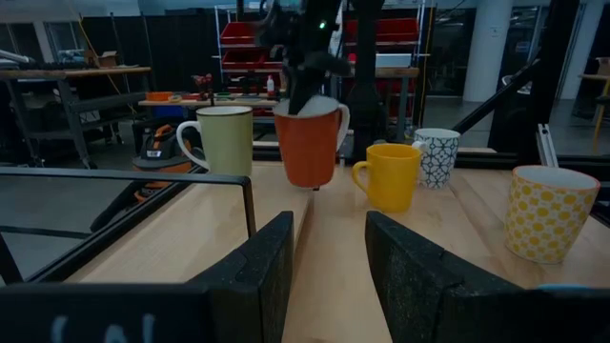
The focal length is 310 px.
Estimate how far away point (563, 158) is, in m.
0.729
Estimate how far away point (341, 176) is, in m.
0.678
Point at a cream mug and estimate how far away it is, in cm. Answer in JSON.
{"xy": [226, 140], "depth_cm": 50.9}
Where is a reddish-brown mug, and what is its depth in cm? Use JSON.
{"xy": [307, 144], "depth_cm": 42.8}
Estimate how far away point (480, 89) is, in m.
4.641
